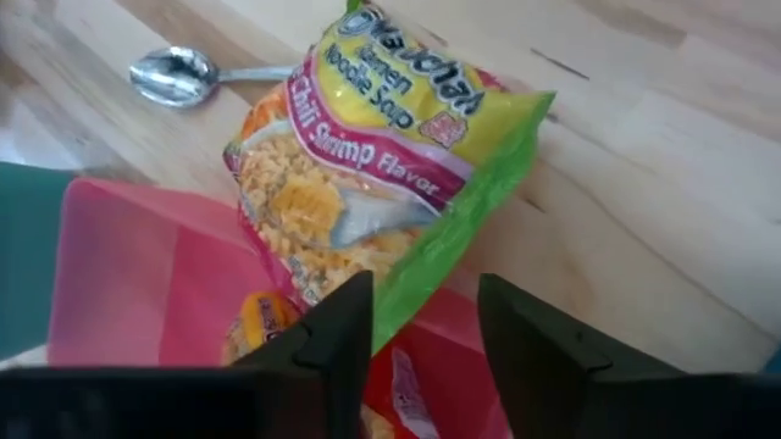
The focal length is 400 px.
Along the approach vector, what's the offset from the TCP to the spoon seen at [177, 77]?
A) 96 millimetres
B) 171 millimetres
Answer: B
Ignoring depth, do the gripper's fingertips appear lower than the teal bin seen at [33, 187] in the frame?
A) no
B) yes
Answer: B
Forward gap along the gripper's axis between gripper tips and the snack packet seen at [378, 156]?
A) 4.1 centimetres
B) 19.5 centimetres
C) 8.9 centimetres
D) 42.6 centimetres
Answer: A
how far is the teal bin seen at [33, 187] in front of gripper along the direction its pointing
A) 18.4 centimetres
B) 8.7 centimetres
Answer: A
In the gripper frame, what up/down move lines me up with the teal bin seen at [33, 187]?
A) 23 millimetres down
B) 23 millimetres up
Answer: A
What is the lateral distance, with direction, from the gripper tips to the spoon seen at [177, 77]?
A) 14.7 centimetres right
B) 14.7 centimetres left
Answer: B
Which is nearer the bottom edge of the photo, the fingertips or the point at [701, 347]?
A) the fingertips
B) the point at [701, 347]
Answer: B
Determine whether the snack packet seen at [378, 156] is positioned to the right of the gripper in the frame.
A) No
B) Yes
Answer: A
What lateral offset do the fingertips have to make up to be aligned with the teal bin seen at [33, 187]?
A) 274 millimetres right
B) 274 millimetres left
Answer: B
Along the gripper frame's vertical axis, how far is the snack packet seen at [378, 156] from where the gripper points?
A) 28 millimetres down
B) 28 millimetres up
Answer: B
